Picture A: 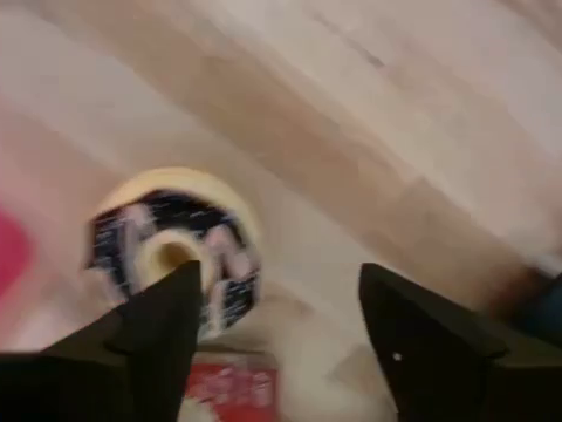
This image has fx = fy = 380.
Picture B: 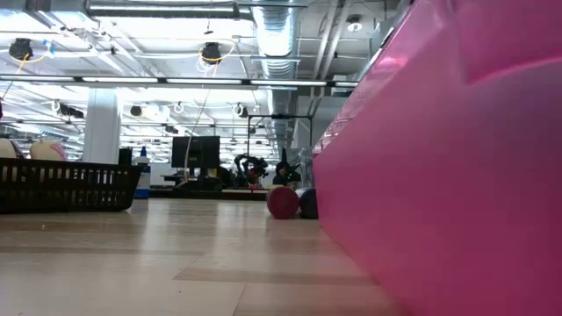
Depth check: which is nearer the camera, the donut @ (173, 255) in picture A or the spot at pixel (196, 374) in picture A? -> The donut @ (173, 255) in picture A
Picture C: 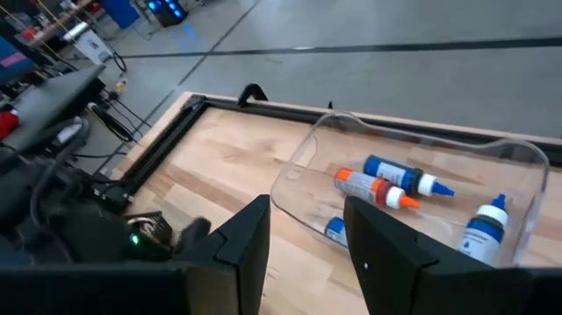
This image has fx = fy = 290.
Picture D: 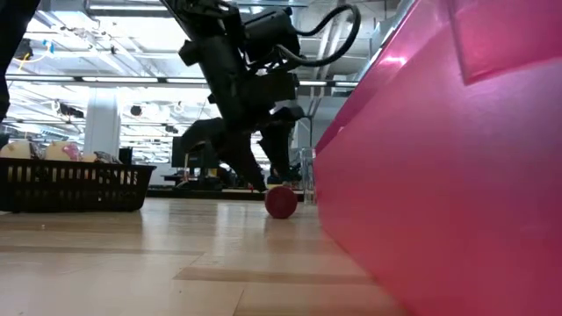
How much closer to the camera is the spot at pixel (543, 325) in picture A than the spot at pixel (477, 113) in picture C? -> 121.9 cm
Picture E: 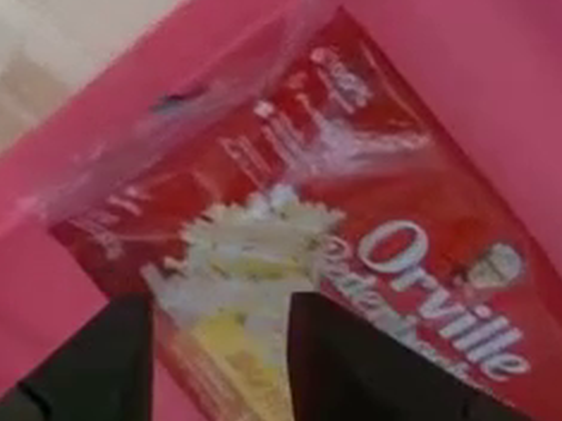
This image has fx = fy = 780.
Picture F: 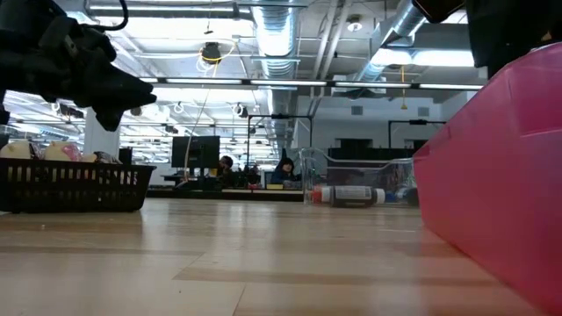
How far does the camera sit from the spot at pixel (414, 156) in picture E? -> 20.3 cm
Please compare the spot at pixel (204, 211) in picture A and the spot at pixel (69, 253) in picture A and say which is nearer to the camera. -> The spot at pixel (204, 211) in picture A
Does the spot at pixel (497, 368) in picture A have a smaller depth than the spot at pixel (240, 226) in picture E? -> Yep
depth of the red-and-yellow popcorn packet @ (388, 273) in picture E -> 21.2 cm
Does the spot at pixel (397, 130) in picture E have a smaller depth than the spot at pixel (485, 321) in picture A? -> Nope
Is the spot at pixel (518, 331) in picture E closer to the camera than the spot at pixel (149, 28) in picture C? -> Yep
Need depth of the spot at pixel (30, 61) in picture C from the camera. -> 76.6 cm
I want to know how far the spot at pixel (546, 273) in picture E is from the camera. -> 21.4 cm
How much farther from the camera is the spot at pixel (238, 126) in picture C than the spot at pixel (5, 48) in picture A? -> 53.2 cm
